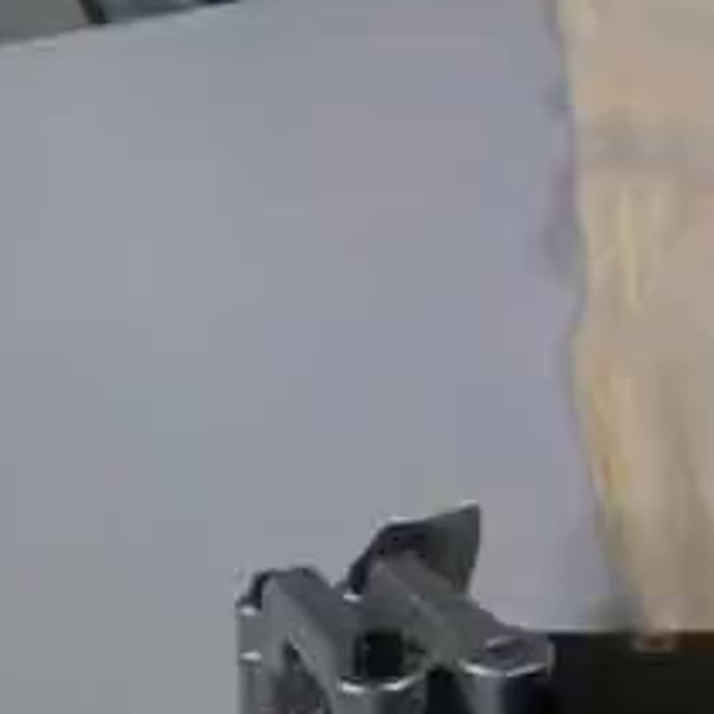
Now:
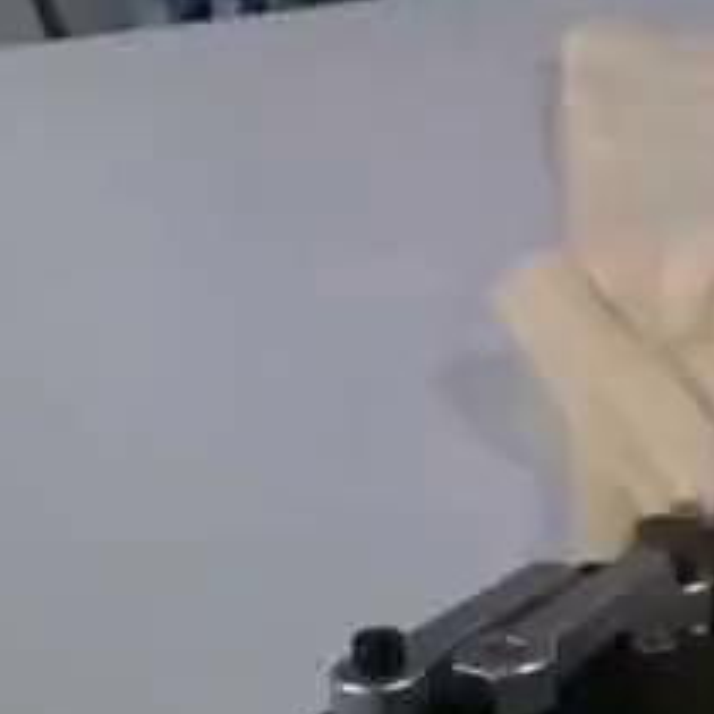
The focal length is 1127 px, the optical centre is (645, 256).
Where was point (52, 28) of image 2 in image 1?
[92, 11]
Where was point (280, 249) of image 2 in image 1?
[304, 201]
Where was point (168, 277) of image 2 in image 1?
[211, 228]
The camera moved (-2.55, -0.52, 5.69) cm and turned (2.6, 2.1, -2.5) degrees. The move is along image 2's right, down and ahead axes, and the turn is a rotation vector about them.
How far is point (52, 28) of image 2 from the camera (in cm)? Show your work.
In image 1: (92, 11)
Lens distortion: small
With the camera's turn undone = (92, 11) rotated by (-2.6, -2.1, 2.5) degrees = (56, 35)
Shift in y = 35 − 28 = 7 px, too small to triangulate
Depth by eye ≈ 116.2 cm
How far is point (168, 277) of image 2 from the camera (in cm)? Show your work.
In image 1: (211, 228)
Lens distortion: small
With the camera's turn undone = (211, 228) rotated by (-2.6, -2.1, 2.5) degrees = (164, 259)
Shift in y = 259 − 277 = -18 px
Pixels from centre = 259 − 256 = 3 px
Depth = (focal length × move down − pixels from centre × move ahead) ÷ shift = (1127 × (-0.52) − 3 × 5.69) ÷ (-18) = (-586.04 − 17.07) ÷ (-18) = -603.11 ÷ (-18) = 33.5 cm
